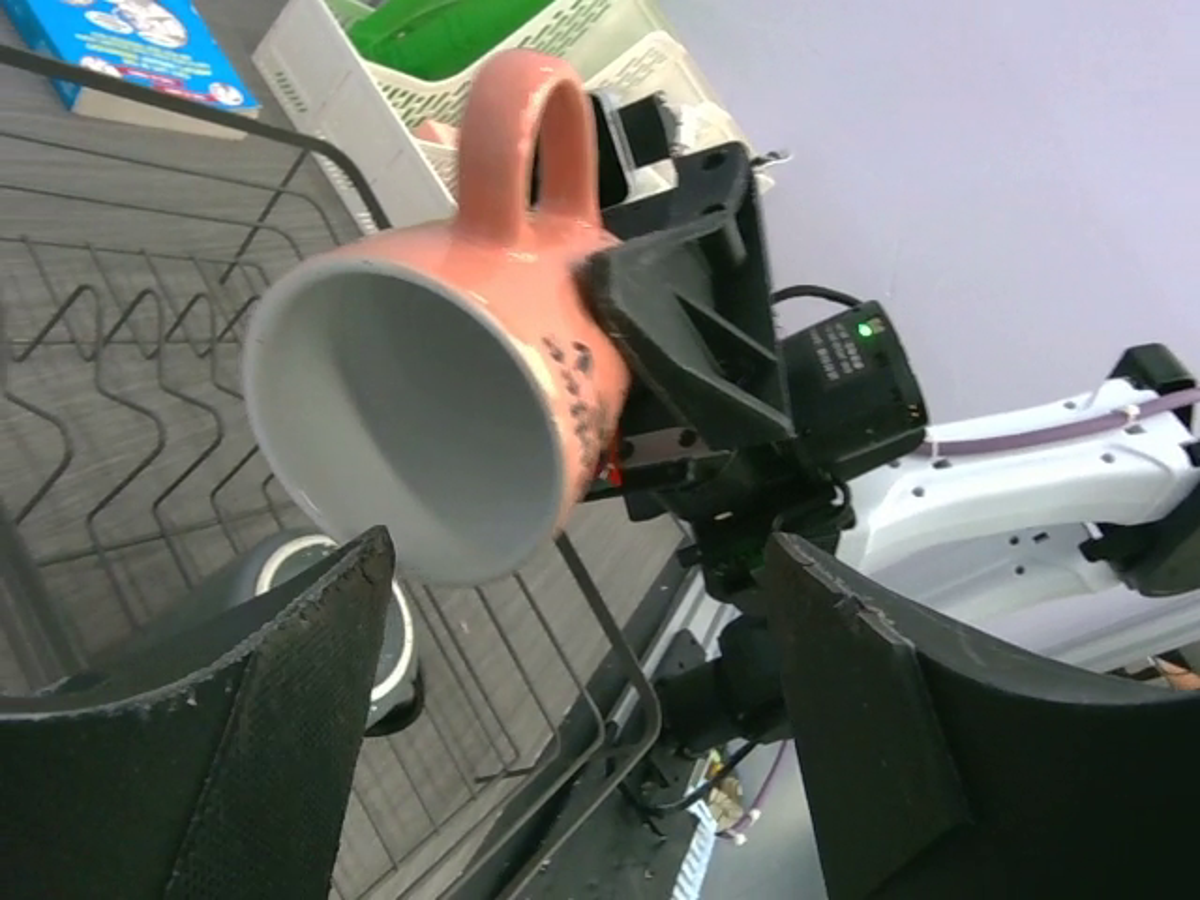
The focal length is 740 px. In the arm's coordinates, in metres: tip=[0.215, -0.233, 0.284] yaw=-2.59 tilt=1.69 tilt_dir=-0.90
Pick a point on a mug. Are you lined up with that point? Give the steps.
Mug: pixel (435, 383)
Spot straight below the gripper: (74, 887)
Offset right in the image ≈ -0.038 m, ignoring height (the point only appears right of the landing spot because of the viewpoint)
Offset up in the image ≈ 0.027 m
Image right, in the arm's axes = (cos(yaw), sin(yaw)) = (cos(-2.59), sin(-2.59)) = (-0.852, -0.524)
Image up, in the arm's axes = (-sin(yaw), cos(yaw)) = (0.524, -0.852)
Move = offset right · image right + offset up · image up = -0.038 · (-0.852, -0.524) + 0.027 · (0.524, -0.852) = (0.047, -0.003) m
Target = tip + move = (0.215, -0.233) + (0.047, -0.003) = (0.262, -0.236) m
Distance to move = √(0.047² + (-0.003)²) = 0.047 m
Lined up (within 0.02 m)? 0.047 ≥ 0.02, so no
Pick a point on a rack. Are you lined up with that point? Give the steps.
Rack: pixel (143, 239)
Spot straight below the gripper: (74, 887)
Offset right in the image ≈ -0.134 m, ignoring height (the point only appears right of the landing spot because of the viewpoint)
Offset up in the image ≈ 0.326 m
Image right, in the arm's axes = (cos(yaw), sin(yaw)) = (cos(-2.59), sin(-2.59)) = (-0.852, -0.524)
Image up, in the arm's axes = (-sin(yaw), cos(yaw)) = (0.524, -0.852)
Move = offset right · image right + offset up · image up = -0.134 · (-0.852, -0.524) + 0.326 · (0.524, -0.852) = (0.285, -0.208) m
Target = tip + move = (0.215, -0.233) + (0.285, -0.208) = (0.500, -0.441) m
Distance to move = √(0.285² + (-0.208)²) = 0.353 m
Lined up (within 0.02 m)? 0.353 ≥ 0.02, so no
